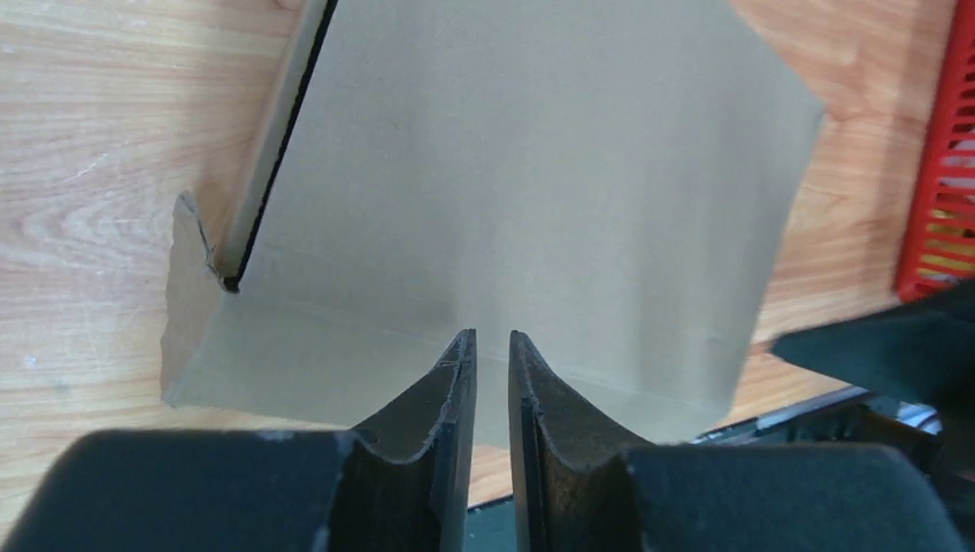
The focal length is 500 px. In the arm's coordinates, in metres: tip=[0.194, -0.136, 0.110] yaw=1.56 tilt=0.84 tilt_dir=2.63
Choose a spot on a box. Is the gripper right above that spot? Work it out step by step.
Box: pixel (529, 169)
Spot straight below the gripper: (431, 304)
Gap right in the image ≈ 0.040 m
Gap up in the image ≈ 0.051 m
Image right, in the arm's axes = (cos(yaw), sin(yaw)) = (cos(1.56), sin(1.56)) = (0.011, 1.000)
Image up, in the arm's axes = (-sin(yaw), cos(yaw)) = (-1.000, 0.011)
Move = gap right · image right + gap up · image up = 0.040 · (0.011, 1.000) + 0.051 · (-1.000, 0.011) = (-0.051, 0.041) m
New position = tip + move = (0.194, -0.136) + (-0.051, 0.041) = (0.143, -0.095) m
Length of the move = √((-0.051)² + 0.041²) = 0.065 m
Lined up (within 0.02 m)? 0.065 ≥ 0.02, so no
